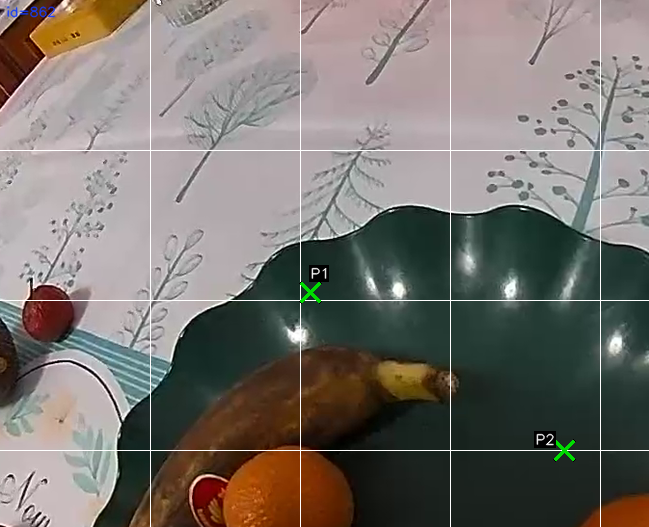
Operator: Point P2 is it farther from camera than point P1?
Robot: no
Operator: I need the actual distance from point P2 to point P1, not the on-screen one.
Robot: approx. 11.0 cm
